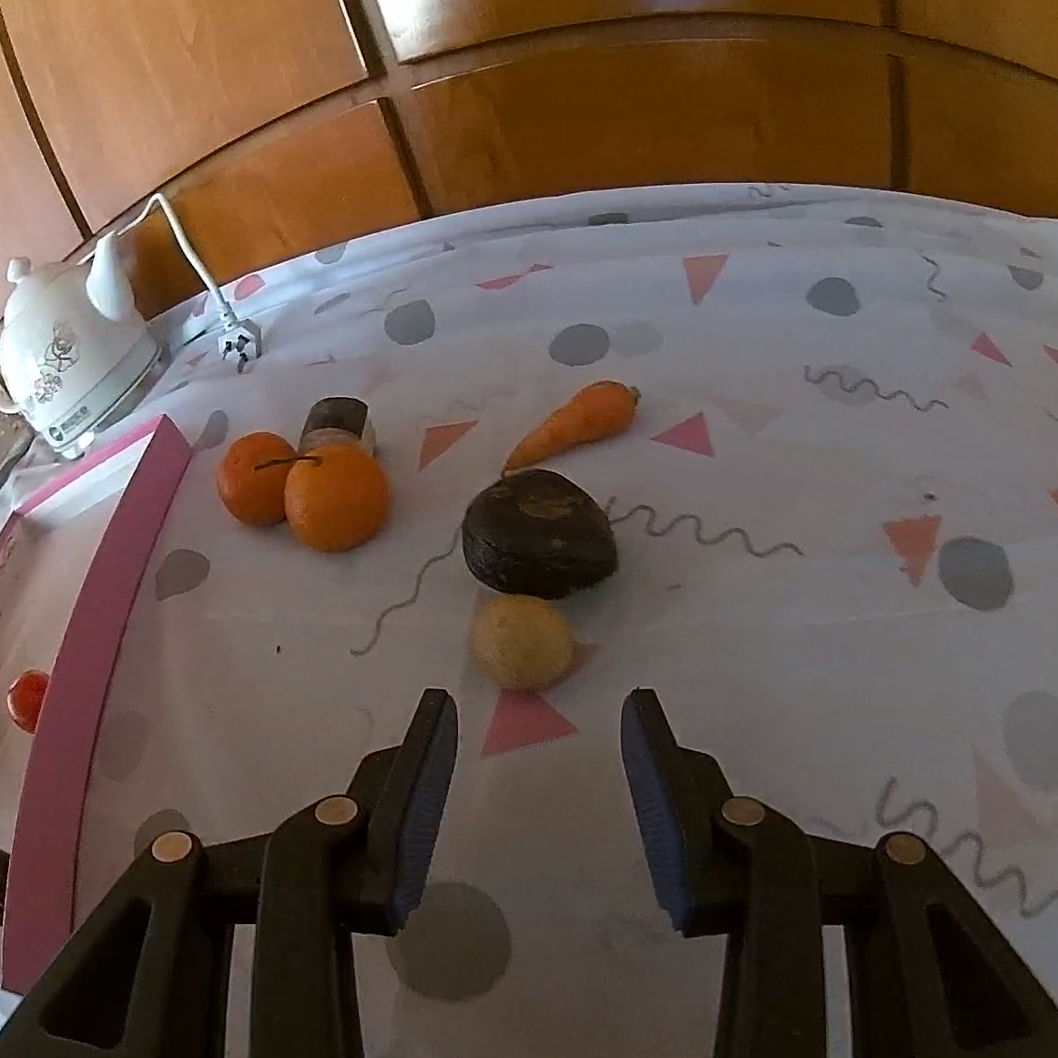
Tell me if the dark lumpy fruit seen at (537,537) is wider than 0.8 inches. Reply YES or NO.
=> YES.
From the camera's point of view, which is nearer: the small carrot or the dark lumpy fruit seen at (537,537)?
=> The dark lumpy fruit.
